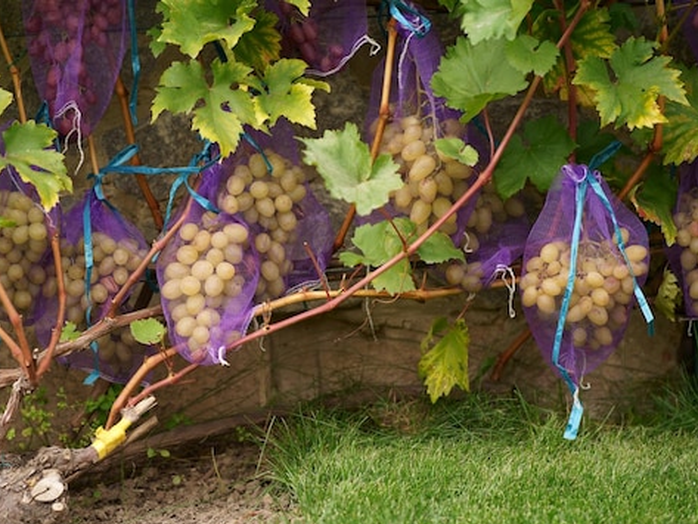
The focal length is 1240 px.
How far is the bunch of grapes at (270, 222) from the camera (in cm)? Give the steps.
Opposite edges: (235, 164), (285, 287)
Real span ≈ 29.2 cm
Apparent span = √((285 − 235)² + (287 − 164)²) = 133 px
Depth = focal length × real span ÷ apparent span = 1240 × 29.2 ÷ 133 = 272.2 cm
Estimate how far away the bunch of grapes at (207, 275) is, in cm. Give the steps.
Opposite edges: (220, 213), (190, 362)
Real span ≈ 32.4 cm
Apparent span = √((220 − 190)² + (362 − 213)²) = 152 px
Depth = focal length × real span ÷ apparent span = 1240 × 32.4 ÷ 152 = 264.3 cm
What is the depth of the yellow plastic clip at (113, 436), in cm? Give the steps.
Opposite edges: (94, 450), (130, 420)
Real span ≈ 10.0 cm
Apparent span = √((130 − 94)² + (450 − 420)²) = 47 px
Depth = focal length × real span ÷ apparent span = 1240 × 10.0 ÷ 47 = 263.8 cm
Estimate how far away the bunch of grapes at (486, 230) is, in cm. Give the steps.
Opposite edges: (518, 193), (475, 292)
Real span ≈ 24.6 cm
Apparent span = √((518 − 475)² + (292 − 193)²) = 108 px
Depth = focal length × real span ÷ apparent span = 1240 × 24.6 ÷ 108 = 282.4 cm
